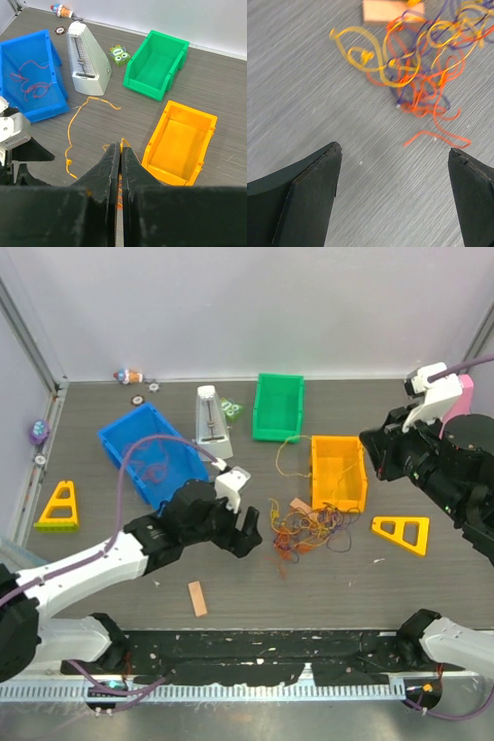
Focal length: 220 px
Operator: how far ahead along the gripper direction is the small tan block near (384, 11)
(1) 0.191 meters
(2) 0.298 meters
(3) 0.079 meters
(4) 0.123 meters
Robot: 1
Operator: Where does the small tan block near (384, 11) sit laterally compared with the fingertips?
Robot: 0.013 meters to the left
